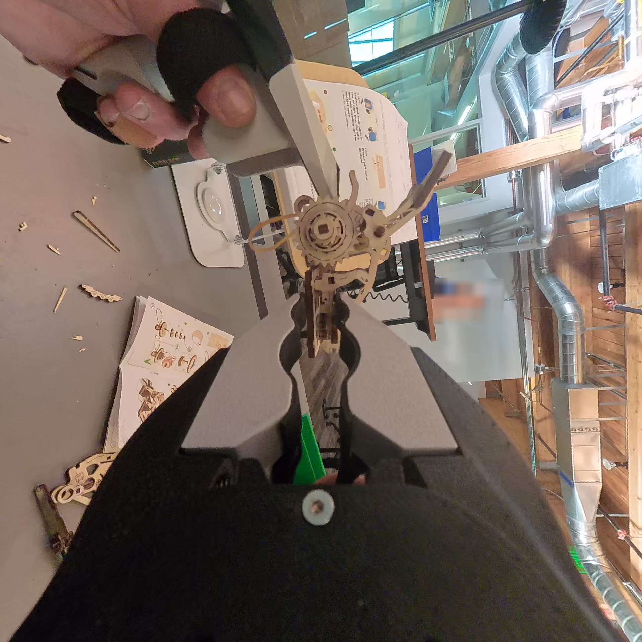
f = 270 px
Seen from the camera, the spot at pixel (291, 31) lies further off than the spot at pixel (4, 641) by about 99.1 in.
The distance between the lens and the spot at pixel (405, 395) is 3.0 in.
From the viewpoint of this photo, the spot at pixel (554, 487) is 174.0 in away.
The camera sees the spot at pixel (329, 336) at a depth of 5.5 in.
